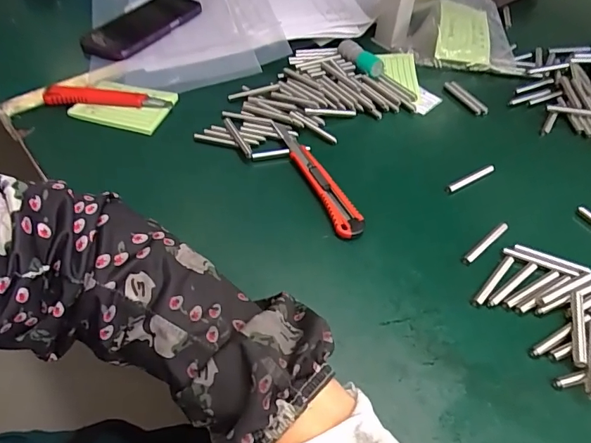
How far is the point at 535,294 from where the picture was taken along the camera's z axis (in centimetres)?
35.4

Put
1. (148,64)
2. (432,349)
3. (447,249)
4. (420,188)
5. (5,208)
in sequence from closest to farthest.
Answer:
(5,208) → (432,349) → (447,249) → (420,188) → (148,64)

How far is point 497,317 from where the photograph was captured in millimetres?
348

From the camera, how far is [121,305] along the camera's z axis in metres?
0.249

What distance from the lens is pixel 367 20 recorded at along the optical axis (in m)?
0.588

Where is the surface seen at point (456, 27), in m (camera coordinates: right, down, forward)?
(0.203, -0.246, 0.572)

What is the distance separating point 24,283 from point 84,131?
0.287m

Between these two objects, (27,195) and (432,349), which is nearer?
(27,195)

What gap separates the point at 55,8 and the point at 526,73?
0.708 m

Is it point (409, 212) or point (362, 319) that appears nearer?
point (362, 319)

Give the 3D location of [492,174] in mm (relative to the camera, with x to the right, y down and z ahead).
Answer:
(190, -46, 445)

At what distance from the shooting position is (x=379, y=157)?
1.523 ft

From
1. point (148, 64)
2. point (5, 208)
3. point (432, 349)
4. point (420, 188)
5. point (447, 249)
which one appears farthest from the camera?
point (148, 64)

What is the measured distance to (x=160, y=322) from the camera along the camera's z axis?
240mm

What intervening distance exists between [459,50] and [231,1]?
314mm

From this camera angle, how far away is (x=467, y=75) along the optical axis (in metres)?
0.563

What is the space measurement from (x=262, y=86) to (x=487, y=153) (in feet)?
0.829

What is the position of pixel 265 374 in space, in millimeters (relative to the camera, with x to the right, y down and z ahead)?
(-15, 75, 227)

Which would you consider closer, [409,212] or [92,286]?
[92,286]

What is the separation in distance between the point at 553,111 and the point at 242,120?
345mm

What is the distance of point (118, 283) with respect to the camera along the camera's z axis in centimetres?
24.7

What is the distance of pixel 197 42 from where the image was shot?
57.2cm

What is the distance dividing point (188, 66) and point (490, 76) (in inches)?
14.57
